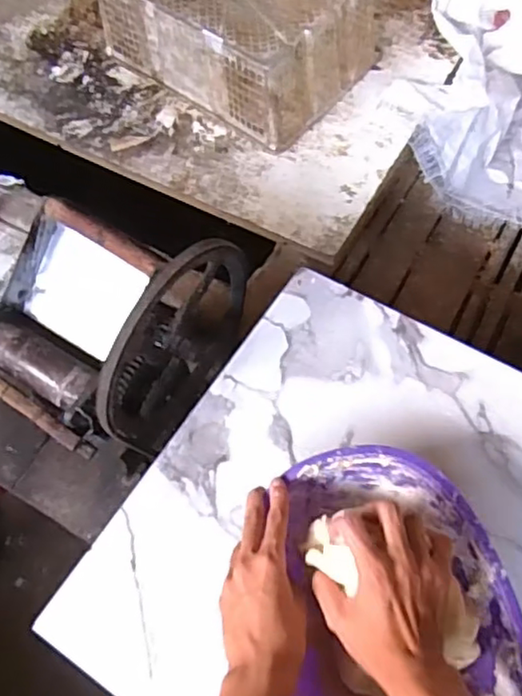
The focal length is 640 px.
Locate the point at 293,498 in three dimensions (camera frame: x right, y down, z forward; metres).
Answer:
(0.032, 0.147, 0.621)

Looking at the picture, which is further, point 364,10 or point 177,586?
point 364,10

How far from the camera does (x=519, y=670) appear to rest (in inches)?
20.31

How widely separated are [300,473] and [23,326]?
0.405 metres

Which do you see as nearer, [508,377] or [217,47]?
[508,377]

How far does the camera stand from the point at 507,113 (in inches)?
52.03

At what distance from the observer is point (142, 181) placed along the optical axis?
46.63 inches

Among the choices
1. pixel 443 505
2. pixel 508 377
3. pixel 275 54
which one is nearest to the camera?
pixel 443 505

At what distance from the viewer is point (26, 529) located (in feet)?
4.899

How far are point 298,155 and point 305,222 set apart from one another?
0.162 m

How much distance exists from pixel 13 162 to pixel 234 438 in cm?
83.1

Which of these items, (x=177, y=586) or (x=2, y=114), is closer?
(x=177, y=586)

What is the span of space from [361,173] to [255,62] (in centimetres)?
26.4

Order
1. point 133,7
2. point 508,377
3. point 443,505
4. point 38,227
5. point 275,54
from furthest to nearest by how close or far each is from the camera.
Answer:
1. point 133,7
2. point 275,54
3. point 38,227
4. point 508,377
5. point 443,505

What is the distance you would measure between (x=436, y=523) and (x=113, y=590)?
1.063ft

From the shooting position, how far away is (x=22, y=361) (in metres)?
0.766

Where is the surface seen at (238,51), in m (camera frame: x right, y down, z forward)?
(-0.038, -0.506, 1.090)

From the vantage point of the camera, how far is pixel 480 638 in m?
0.561

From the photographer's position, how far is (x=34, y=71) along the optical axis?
53.17 inches

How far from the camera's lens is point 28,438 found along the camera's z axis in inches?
38.31

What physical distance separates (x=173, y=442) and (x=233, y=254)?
0.243 metres

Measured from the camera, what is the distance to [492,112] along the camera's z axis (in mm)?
1279

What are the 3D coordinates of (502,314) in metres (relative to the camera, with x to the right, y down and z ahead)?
(0.464, -0.065, 1.208)
